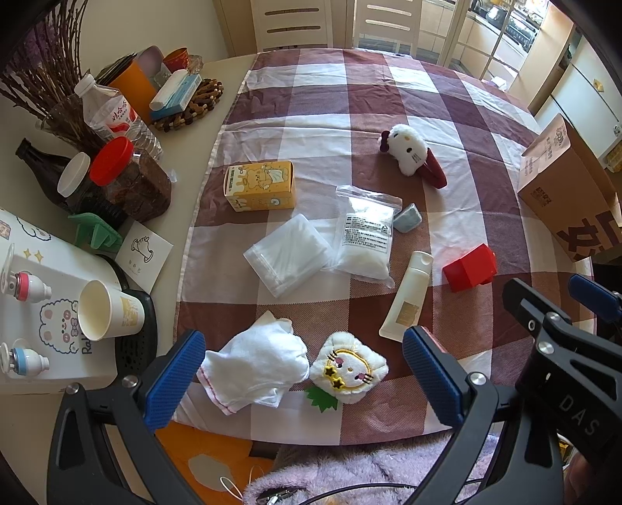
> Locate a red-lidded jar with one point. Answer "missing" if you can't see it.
132,179
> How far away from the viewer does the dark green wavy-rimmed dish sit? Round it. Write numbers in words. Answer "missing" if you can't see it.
missing
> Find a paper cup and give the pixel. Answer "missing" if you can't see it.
107,311
